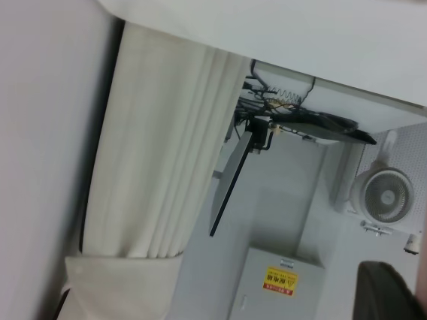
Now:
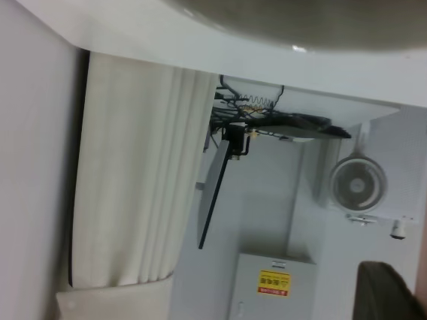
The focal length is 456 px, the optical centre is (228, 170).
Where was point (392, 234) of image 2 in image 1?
[405, 248]
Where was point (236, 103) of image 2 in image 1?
[263, 95]
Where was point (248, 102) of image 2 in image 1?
[276, 95]
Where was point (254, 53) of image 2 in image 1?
[289, 38]
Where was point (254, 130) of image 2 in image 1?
[278, 126]
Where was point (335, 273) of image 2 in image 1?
[343, 279]
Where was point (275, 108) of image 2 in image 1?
[302, 105]
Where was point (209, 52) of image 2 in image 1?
[244, 33]
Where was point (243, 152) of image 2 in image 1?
[265, 147]
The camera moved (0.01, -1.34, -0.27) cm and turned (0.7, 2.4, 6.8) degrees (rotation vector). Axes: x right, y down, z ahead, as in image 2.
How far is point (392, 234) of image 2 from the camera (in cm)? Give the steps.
In image 1: (405, 248)
Lens distortion: small
With the camera's turn undone = (405, 248) rotated by (-0.7, -2.4, -6.8) degrees = (392, 232)
Disparity in y = 232 − 234 = -2 px, too small to triangulate
Depth ≈ 290.1 cm
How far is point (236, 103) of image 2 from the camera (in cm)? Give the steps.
In image 1: (263, 95)
Lens distortion: small
With the camera's turn undone = (263, 95) rotated by (-0.7, -2.4, -6.8) degrees = (235, 98)
Disparity in y = 98 − 103 = -5 px, too small to triangulate
Depth ≈ 134.1 cm
